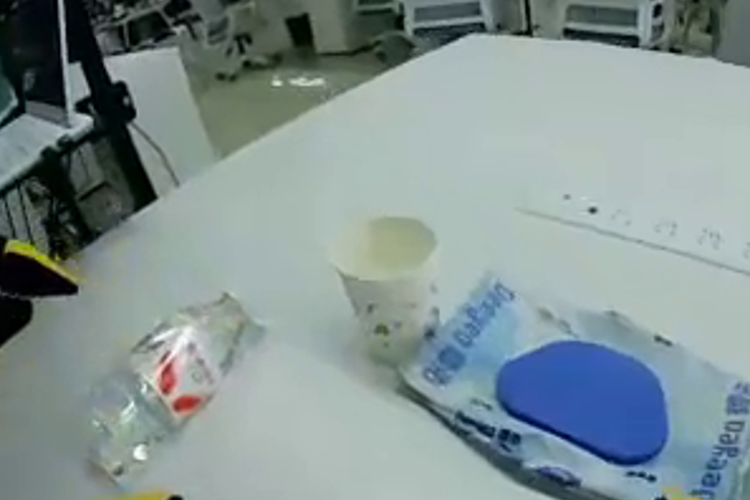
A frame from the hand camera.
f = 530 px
[request] Name the side of the cup where the blue tissue pack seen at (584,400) is, right or left.
[reply] right
[request] If you scanned the image starting at its right edge, which would you reach last, the blue tissue pack or the cup?
[reply] the cup
[request] If paint floods the photo upward from the bottom, does the blue tissue pack stay clear of it longer than the cup?
[reply] no
